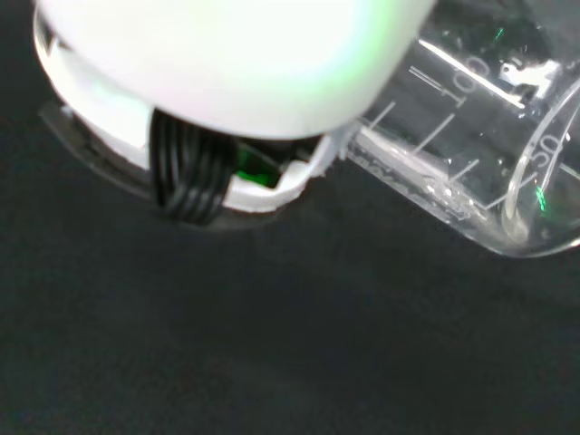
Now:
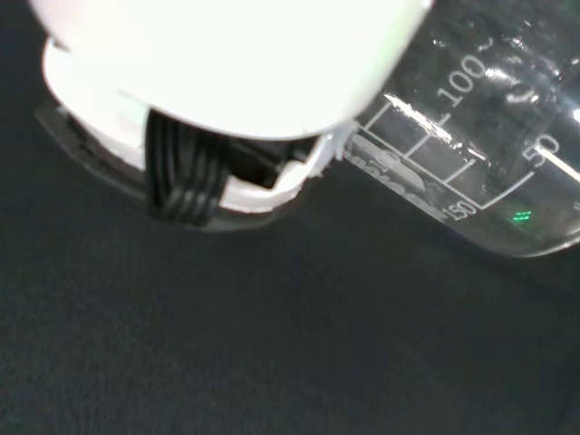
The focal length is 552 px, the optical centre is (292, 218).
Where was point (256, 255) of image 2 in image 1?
[289, 323]
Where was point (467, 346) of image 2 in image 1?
out of view
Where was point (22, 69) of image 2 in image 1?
[55, 154]
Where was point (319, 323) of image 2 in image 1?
[372, 405]
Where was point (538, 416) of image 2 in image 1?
out of view
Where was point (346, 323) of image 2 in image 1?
[408, 405]
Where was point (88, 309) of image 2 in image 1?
[105, 390]
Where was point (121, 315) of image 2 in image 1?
[139, 397]
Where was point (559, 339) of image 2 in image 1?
out of view
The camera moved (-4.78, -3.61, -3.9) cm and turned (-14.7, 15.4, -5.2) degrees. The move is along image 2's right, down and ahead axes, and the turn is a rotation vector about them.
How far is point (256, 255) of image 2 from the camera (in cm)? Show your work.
Same point in image 1: (289, 323)
Lens distortion: small
Without the rotation = (289, 323) rotated by (14.7, -15.4, 5.2) degrees = (134, 173)
Disparity in x = 134 - 256 = -122 px
Pixels from centre = 134 - 292 = -158 px
Depth = (focal length * move right - pixels from centre * move ahead) / disparity = (552 * (-4.78) - (-158) * (-3.9)) / (-122) = (-2638.56 - 616.2) / (-122) = -3254.76 / (-122) = 26.7 cm
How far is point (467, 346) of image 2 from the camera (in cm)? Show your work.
Same point in image 1: out of view, so can't triangulate
Depth by eye: about 29.8 cm
